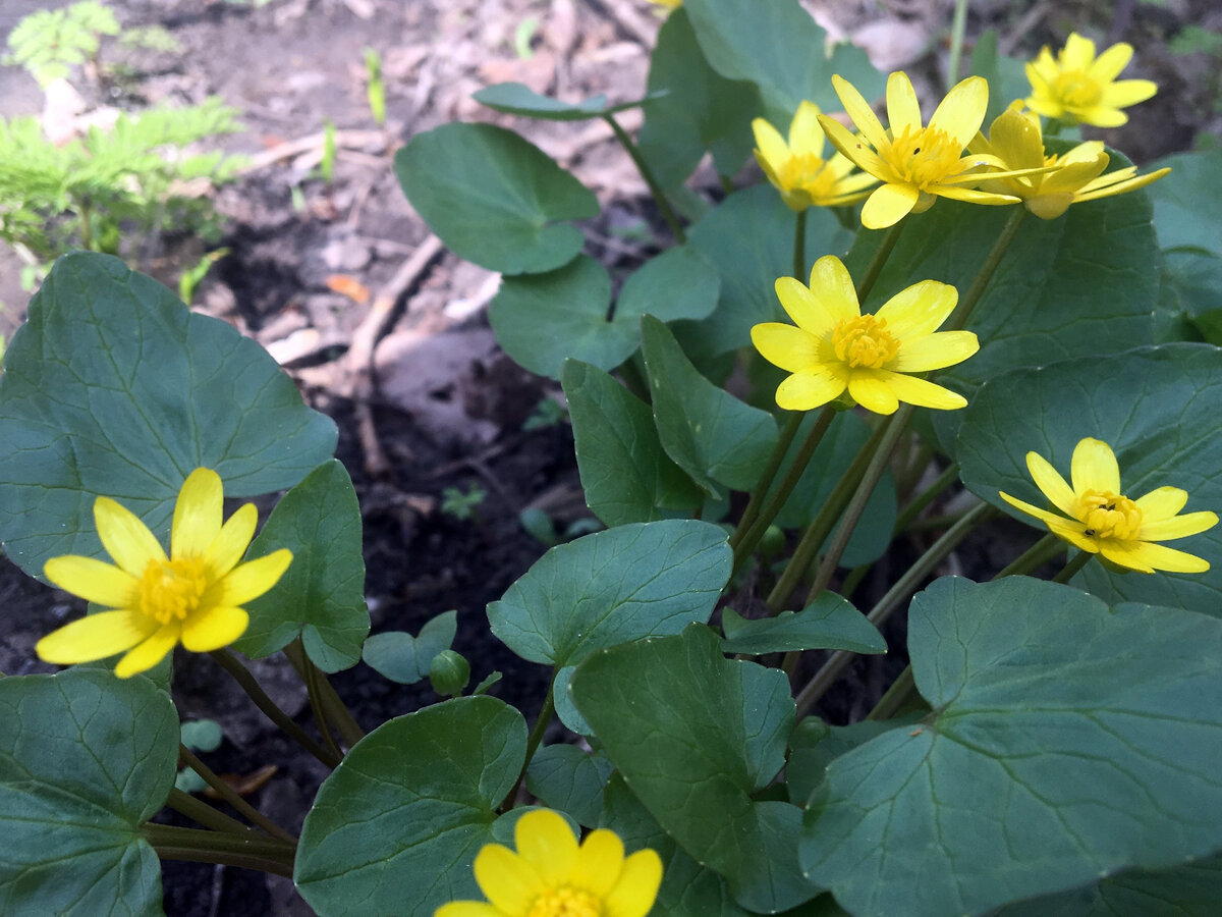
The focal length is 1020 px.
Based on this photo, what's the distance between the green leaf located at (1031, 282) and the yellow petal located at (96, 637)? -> 15.0 cm
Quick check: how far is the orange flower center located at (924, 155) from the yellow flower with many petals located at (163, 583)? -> 11.5 cm
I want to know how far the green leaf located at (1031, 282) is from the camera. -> 17.3 cm
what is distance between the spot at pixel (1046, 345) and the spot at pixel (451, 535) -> 13.1 cm
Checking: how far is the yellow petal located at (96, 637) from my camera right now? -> 11.9 cm
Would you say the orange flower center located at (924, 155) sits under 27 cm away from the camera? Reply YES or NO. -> YES
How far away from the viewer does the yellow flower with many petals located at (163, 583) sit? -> 12.2 cm
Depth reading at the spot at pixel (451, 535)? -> 23.4 cm
